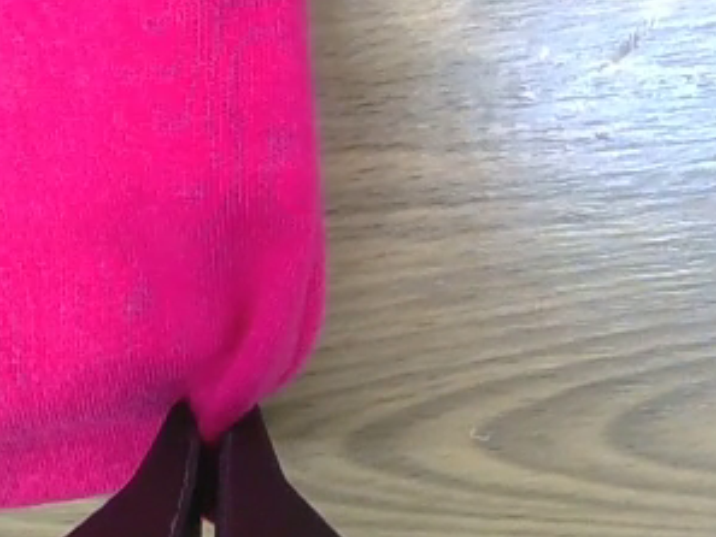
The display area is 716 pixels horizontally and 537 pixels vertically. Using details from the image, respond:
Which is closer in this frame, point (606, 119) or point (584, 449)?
point (606, 119)

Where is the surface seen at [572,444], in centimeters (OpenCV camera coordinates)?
(3.3, 2.8, 15.3)

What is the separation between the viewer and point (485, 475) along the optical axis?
0.15m

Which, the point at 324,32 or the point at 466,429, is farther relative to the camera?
the point at 466,429

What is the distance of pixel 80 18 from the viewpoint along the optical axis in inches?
4.72

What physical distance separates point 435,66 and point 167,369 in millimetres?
58

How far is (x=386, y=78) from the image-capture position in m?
0.12

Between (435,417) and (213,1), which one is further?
(435,417)

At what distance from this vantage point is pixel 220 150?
12.6 cm

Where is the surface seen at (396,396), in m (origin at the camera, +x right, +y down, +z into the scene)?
(0.006, 0.020, 0.148)

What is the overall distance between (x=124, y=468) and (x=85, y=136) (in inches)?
2.23

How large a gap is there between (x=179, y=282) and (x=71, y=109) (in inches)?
1.12

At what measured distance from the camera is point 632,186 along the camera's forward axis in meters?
0.13

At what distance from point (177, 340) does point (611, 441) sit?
0.07 metres

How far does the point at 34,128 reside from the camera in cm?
12.6

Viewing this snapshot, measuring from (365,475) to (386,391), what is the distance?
0.02 metres

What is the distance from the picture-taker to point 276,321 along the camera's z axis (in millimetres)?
137

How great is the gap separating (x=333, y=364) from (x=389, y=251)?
2.1cm

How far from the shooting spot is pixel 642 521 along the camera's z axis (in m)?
0.16

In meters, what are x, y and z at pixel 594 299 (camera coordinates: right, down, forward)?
(0.033, 0.005, 0.141)

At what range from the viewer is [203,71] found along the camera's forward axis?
4.82 inches
